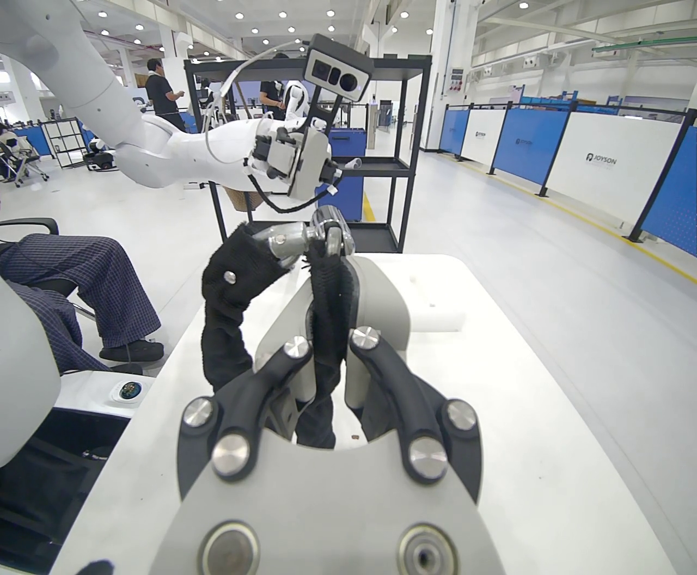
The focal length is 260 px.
Of the spot at (550,366) and the spot at (107,201), which has the smaller depth?
a: the spot at (107,201)
b: the spot at (550,366)
b
closer to camera: the spot at (572,94) or the spot at (419,342)?
a: the spot at (419,342)
b: the spot at (572,94)
a
does the camera sit more than 28ft from the spot at (329,17)
a: Yes
b: No
b
Which of the two, the spot at (218,54) or the spot at (607,366), is further from the camera?
a: the spot at (607,366)
b: the spot at (218,54)
b
